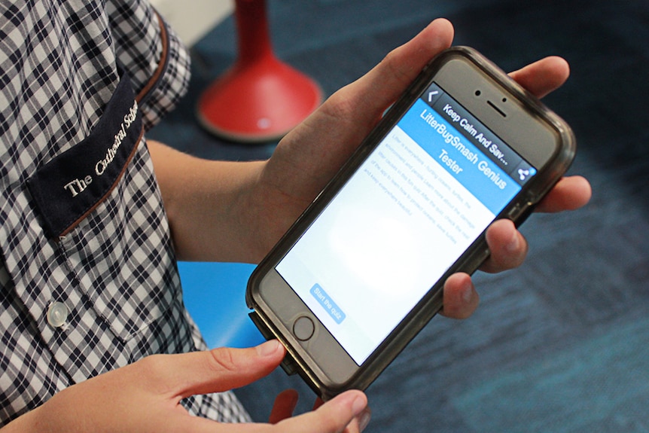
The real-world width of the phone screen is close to 5 centimeters.
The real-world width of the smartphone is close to 6 centimeters.
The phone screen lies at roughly 38 centimeters from the camera.
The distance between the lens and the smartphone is 38 centimeters.
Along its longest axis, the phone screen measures 10 centimeters.
